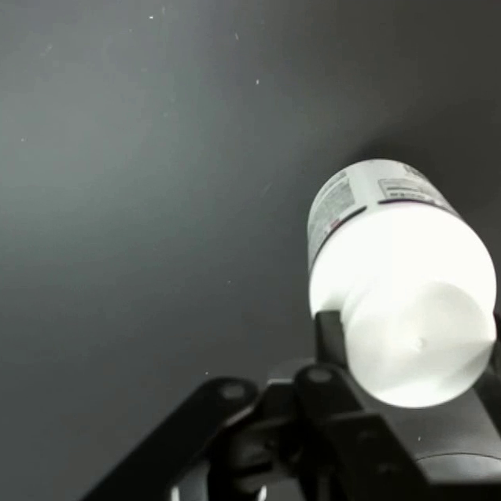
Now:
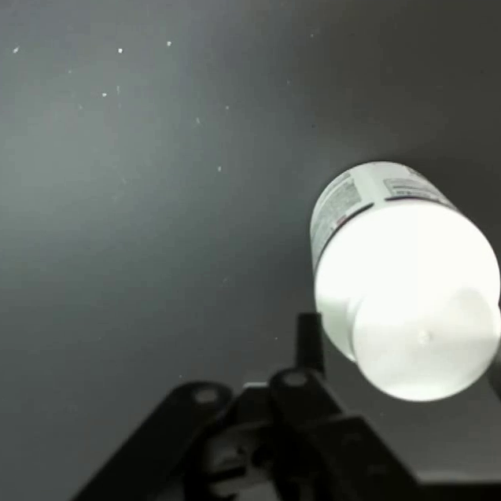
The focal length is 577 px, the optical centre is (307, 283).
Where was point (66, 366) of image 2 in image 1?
[126, 280]
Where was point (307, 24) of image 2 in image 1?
out of view
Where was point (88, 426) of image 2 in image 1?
[148, 335]
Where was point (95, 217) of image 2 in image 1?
[146, 137]
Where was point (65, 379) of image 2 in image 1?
[126, 292]
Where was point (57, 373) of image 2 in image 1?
[118, 287]
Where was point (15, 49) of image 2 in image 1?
out of view
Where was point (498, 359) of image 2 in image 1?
moved
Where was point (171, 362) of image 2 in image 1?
[220, 271]
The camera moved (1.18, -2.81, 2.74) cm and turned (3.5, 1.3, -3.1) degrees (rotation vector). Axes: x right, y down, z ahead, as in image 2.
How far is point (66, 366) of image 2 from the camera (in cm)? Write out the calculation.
Match in image 1: (126, 280)
Lens distortion: small
Without the rotation = (126, 280) rotated by (-3.5, -1.3, 3.1) degrees = (111, 305)
Shift in y = 305 - 366 = -61 px
Pixels from centre = 305 - 283 = 22 px
Depth = (focal length × move down - pixels from centre × move ahead) / shift = (577 × (-2.81) - 22 × 2.74) / (-61) = (-1621.37 - 60.28) / (-61) = -1681.65 / (-61) = 27.6 cm
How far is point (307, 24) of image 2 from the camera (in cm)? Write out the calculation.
Match in image 1: out of view, so can't triangulate
Estimated depth ≈ 21.7 cm
